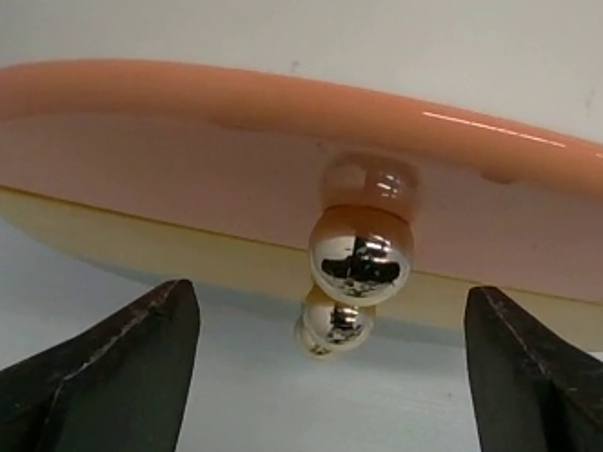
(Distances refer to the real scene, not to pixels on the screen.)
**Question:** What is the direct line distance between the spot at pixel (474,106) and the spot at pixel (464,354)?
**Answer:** 0.258 m

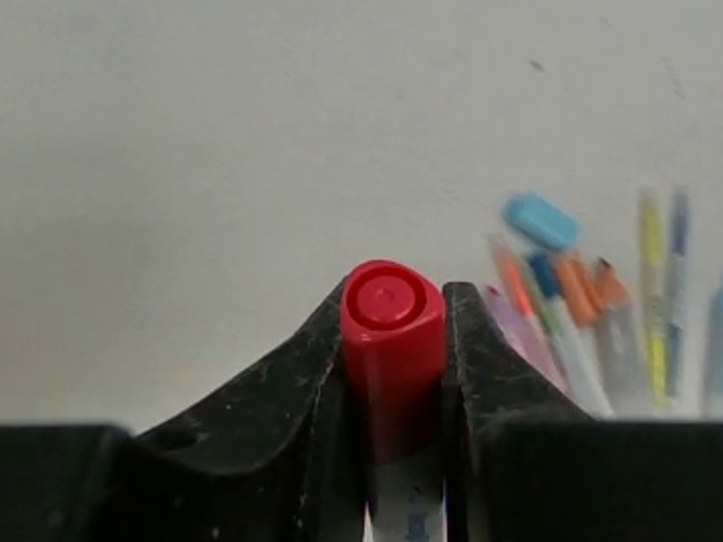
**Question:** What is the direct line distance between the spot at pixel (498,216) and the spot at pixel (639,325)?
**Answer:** 0.113 m

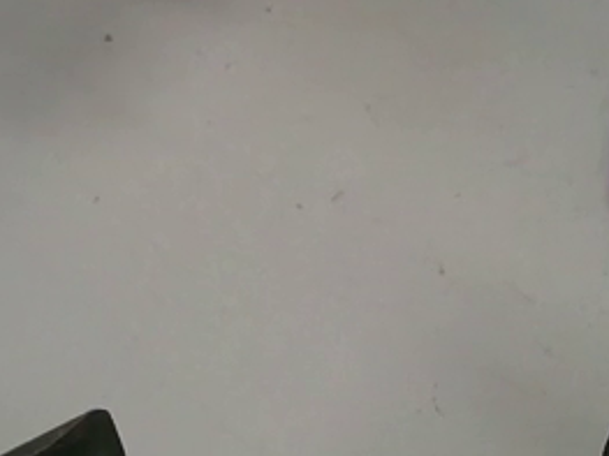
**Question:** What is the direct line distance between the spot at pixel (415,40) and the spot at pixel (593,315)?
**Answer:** 0.165 m

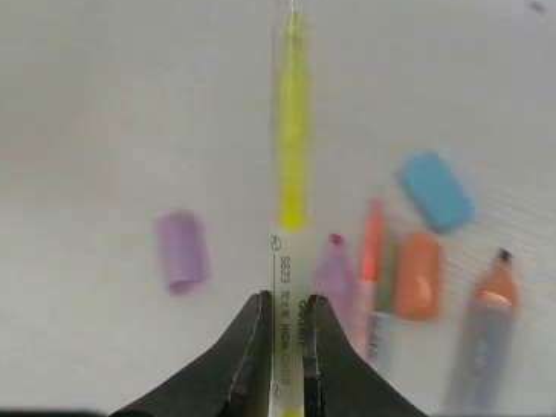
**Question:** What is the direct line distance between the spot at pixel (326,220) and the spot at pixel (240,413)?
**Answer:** 0.253 m

